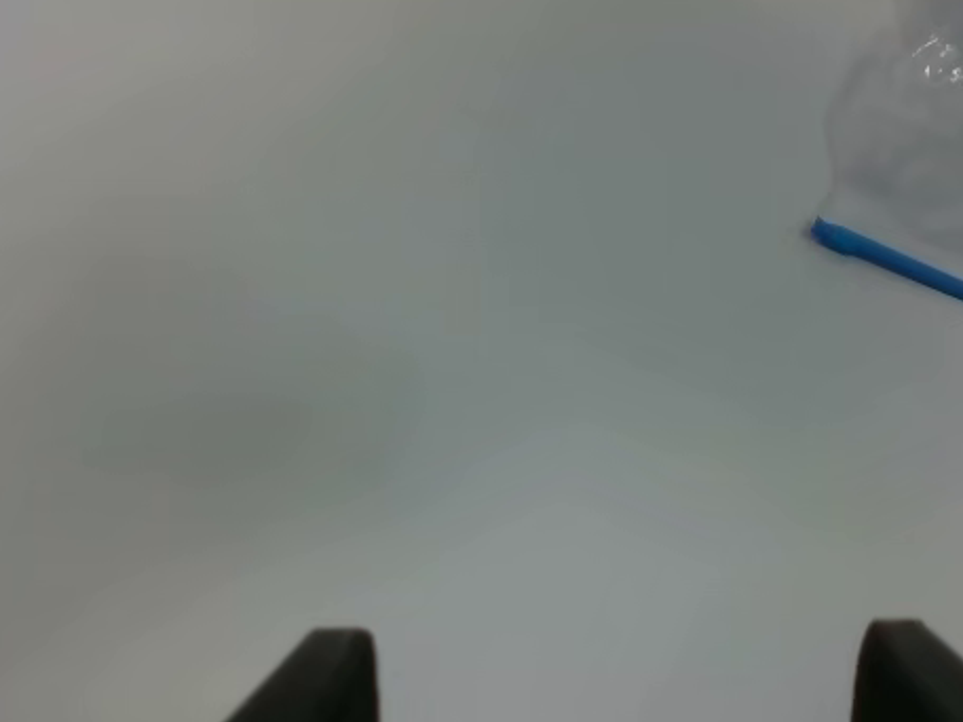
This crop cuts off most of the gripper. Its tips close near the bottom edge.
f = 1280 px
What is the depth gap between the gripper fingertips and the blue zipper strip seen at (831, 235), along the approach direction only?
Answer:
Roughly 35.4 cm.
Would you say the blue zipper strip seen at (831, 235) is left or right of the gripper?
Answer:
Right.
